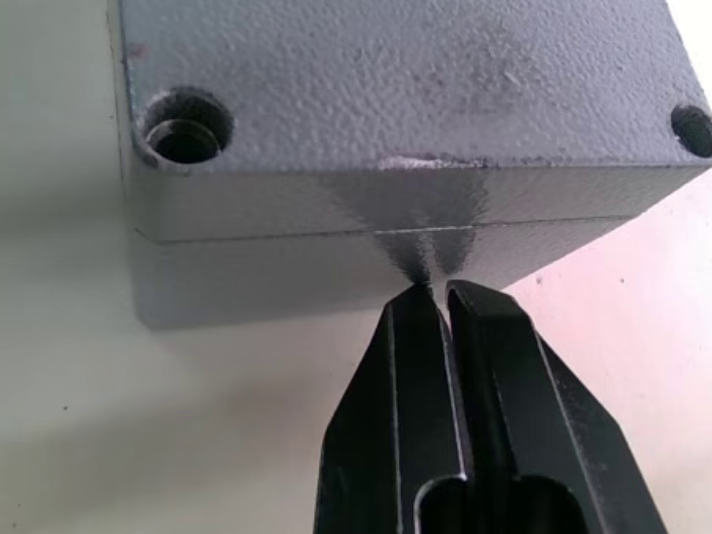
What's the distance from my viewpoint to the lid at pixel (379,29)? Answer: 67 mm.
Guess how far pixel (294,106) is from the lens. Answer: 60 mm.
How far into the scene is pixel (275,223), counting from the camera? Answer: 69 mm.
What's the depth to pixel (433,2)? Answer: 70 mm.
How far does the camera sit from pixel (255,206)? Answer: 64 mm.
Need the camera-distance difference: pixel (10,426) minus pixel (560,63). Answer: 22 mm.
